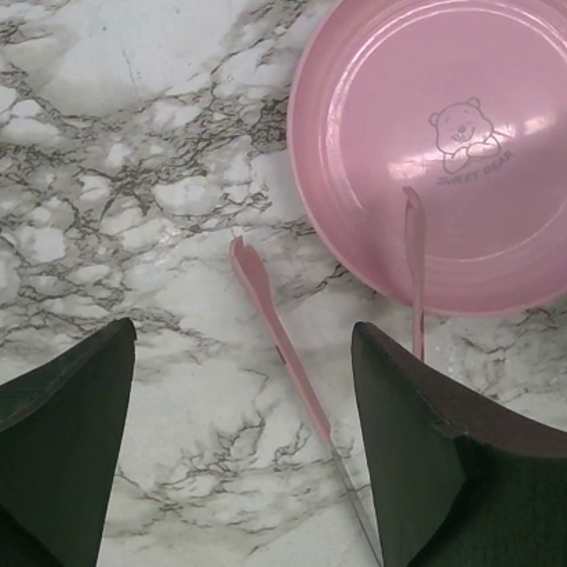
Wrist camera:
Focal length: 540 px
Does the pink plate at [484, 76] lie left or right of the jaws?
Easy: right.

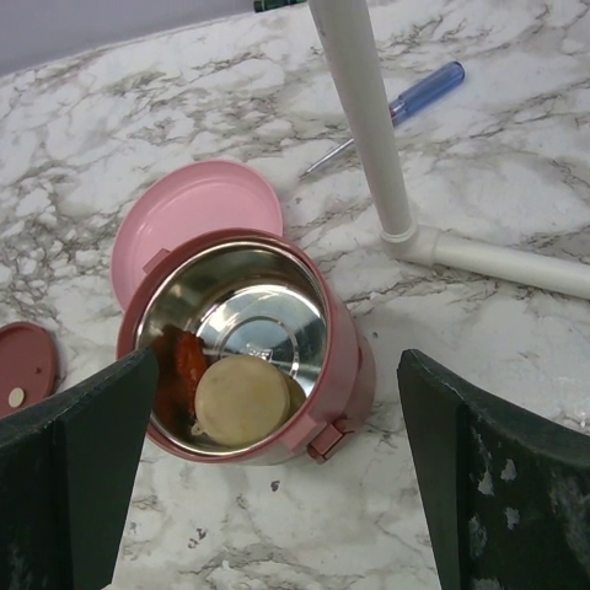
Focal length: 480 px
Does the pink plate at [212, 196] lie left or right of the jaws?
Easy: left.

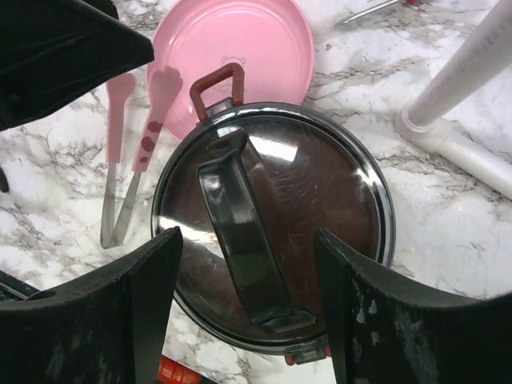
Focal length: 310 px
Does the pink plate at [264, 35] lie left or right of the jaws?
Easy: right.

